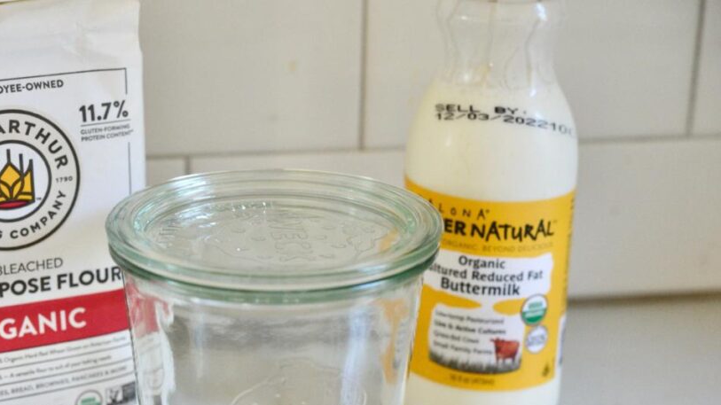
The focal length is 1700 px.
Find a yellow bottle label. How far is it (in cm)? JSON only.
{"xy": [495, 293], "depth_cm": 61.7}
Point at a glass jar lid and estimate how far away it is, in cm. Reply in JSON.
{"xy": [272, 229], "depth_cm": 58.4}
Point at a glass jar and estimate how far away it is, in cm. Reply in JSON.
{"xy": [270, 353], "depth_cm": 62.1}
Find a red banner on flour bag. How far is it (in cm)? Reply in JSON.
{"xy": [11, 329], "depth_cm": 60.5}
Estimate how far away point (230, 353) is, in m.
0.615
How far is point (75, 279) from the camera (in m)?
0.611
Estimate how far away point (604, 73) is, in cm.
71.2
